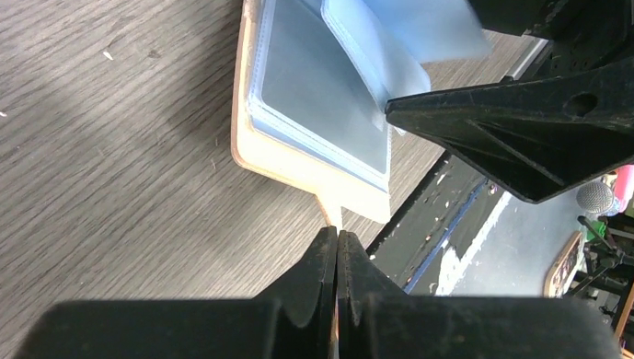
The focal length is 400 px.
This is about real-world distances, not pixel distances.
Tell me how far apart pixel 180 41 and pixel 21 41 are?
0.047 metres

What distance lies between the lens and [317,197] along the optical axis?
0.160m

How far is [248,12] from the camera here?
15.2 centimetres

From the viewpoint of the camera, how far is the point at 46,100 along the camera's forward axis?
0.415ft

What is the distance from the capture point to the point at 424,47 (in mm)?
190

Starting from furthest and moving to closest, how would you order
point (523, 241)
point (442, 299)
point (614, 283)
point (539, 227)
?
point (614, 283) > point (539, 227) > point (523, 241) > point (442, 299)

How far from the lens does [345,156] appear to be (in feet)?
0.568

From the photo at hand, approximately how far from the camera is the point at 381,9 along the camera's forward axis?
0.582 feet

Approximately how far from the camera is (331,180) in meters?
0.164

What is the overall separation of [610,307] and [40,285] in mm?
3443

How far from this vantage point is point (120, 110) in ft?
0.461

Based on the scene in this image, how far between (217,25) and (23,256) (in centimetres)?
10.4

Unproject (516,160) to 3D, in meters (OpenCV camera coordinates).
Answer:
(0.089, -0.008, 0.172)

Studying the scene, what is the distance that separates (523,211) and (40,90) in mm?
464

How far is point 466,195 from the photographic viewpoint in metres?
0.342

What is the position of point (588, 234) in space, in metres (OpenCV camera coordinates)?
(0.524, 0.106, 0.726)

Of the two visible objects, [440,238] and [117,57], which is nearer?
[117,57]

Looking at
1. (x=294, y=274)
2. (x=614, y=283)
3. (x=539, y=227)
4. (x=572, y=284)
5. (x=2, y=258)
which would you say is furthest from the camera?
(x=614, y=283)

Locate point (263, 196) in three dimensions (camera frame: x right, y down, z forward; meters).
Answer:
(-0.025, 0.008, 0.191)

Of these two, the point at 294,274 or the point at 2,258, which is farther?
the point at 2,258

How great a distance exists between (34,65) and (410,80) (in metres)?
0.149

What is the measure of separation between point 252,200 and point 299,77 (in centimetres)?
6.2

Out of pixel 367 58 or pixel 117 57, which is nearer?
pixel 117 57
